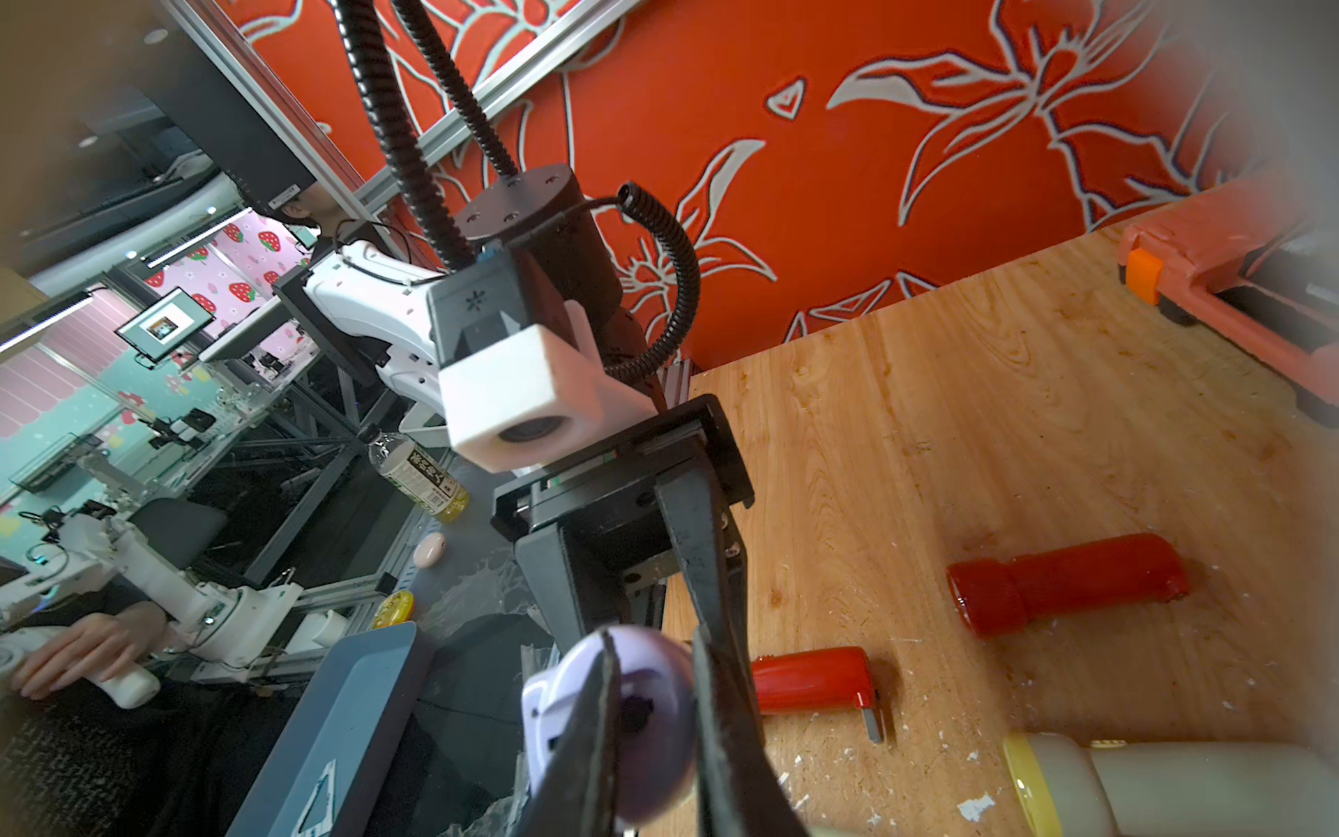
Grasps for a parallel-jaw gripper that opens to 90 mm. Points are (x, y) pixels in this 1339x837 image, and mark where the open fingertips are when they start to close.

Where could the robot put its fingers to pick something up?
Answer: [[1026, 544], [1098, 649]]

